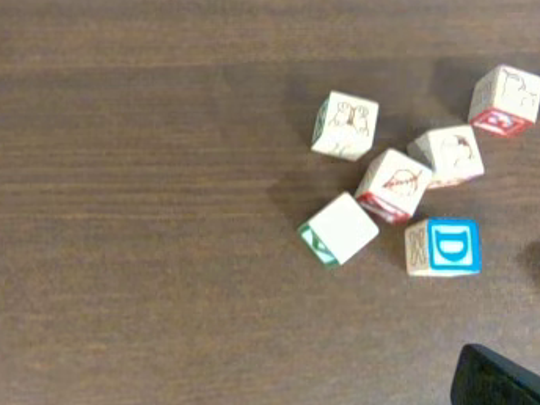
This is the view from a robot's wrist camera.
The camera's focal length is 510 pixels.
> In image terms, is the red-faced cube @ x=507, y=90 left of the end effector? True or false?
False.
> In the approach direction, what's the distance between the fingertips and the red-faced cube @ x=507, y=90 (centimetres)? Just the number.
24.3
